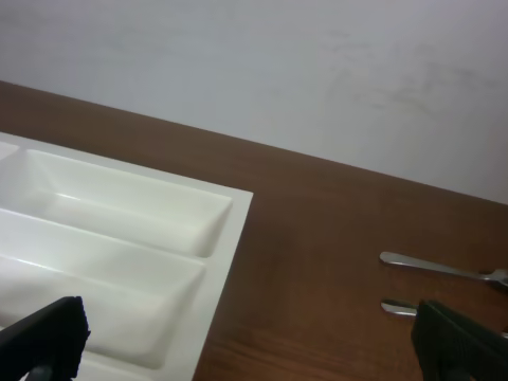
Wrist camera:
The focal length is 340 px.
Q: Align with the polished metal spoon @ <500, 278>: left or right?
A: Right, no doubt.
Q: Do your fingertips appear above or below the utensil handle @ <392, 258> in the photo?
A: The fingertips appear below the utensil handle @ <392, 258> in the photo.
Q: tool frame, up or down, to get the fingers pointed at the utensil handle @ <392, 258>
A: To aim directly at the utensil handle @ <392, 258>, the end effector must shift, in its own frame, down.
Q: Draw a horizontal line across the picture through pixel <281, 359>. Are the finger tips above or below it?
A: In the picture, the finger tips are above pixel <281, 359>.
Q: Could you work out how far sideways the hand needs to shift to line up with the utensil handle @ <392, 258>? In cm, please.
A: That's 16.9 cm to the right.
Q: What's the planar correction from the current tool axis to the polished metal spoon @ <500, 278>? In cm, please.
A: It's 29.1 cm to the right and 18.6 cm down in the gripper's frame.
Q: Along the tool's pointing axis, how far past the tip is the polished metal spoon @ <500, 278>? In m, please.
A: Still 0.245 m.
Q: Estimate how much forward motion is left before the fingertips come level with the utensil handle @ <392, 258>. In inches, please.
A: About 10.3 in along the axis.
